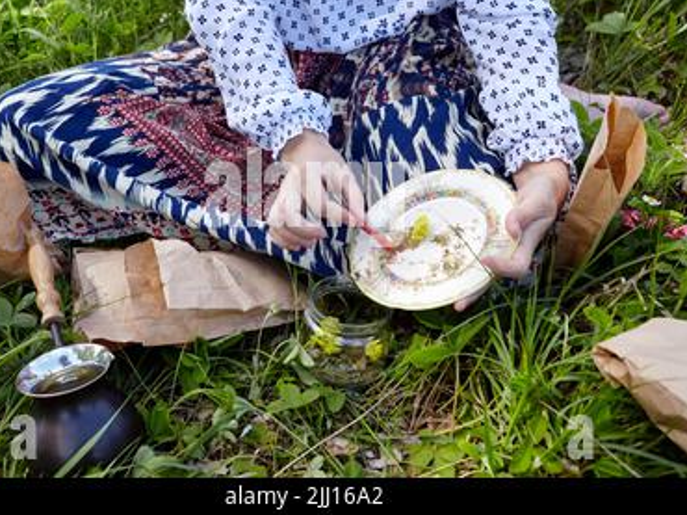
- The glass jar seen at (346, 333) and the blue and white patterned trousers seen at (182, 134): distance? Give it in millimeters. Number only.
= 326
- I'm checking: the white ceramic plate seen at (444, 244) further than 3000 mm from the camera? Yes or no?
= no
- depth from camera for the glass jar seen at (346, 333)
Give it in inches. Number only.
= 61.6
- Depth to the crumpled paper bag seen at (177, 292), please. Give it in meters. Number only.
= 1.592
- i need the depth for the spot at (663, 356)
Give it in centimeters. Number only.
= 139.7
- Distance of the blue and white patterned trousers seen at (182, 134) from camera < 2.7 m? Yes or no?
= yes
